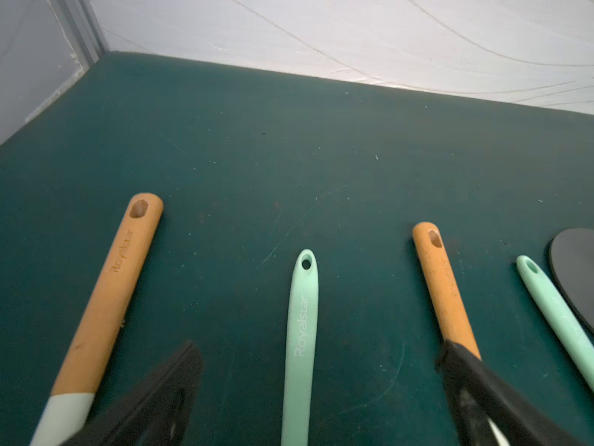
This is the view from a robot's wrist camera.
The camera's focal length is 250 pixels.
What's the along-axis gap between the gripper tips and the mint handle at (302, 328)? approx. 1.8in
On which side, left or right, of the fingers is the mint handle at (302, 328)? left
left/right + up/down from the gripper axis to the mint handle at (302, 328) left: 0.5in, down: 1.6in
